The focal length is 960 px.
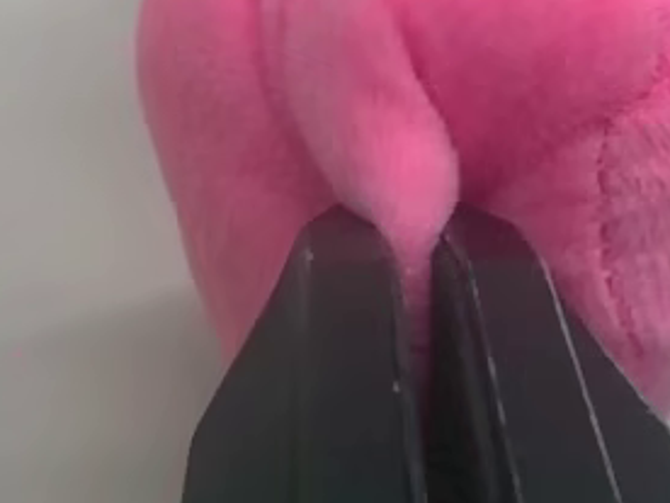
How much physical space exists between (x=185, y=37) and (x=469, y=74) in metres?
0.033

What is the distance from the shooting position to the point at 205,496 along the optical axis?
6.3 centimetres

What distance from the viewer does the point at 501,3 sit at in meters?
0.083

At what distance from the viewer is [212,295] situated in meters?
0.112

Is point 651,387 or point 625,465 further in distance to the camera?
point 651,387

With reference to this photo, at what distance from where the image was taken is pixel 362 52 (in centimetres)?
8.4

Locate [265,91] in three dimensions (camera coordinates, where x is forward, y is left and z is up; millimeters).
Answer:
(97, 7, 16)

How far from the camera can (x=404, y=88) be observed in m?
0.084

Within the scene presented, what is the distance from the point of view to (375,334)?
6.9 centimetres

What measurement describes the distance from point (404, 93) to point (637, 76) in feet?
0.070

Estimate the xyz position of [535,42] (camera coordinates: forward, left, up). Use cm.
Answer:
(8.3, -1.8, 1.9)

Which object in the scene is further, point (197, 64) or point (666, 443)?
point (197, 64)

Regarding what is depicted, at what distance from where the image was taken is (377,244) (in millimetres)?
77

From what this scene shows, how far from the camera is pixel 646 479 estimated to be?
6.2cm

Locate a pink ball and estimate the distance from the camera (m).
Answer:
(501, 42), 0.084 m

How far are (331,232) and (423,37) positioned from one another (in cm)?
2.0

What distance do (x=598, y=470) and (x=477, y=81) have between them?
3.7cm
